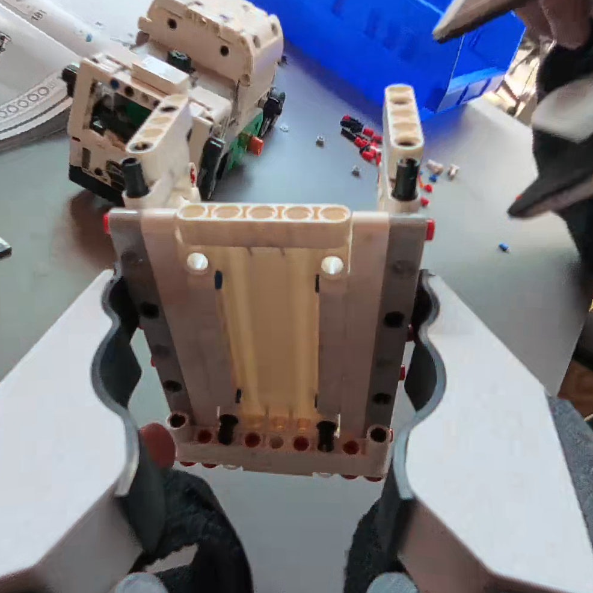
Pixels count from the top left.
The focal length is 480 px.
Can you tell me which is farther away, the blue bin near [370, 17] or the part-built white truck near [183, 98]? blue bin
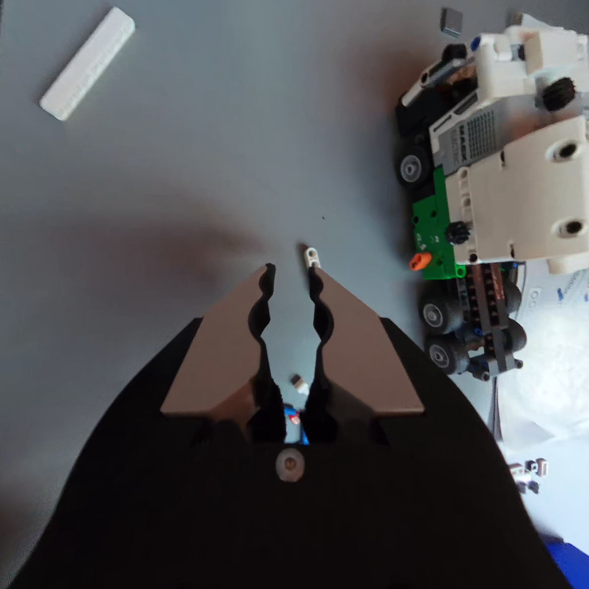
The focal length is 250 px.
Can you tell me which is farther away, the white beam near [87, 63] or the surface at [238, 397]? white beam near [87, 63]
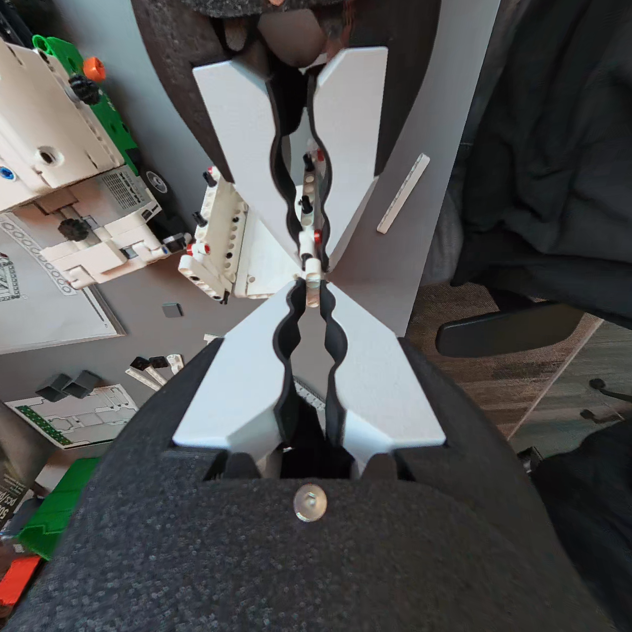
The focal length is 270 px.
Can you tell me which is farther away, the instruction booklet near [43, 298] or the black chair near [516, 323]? black chair
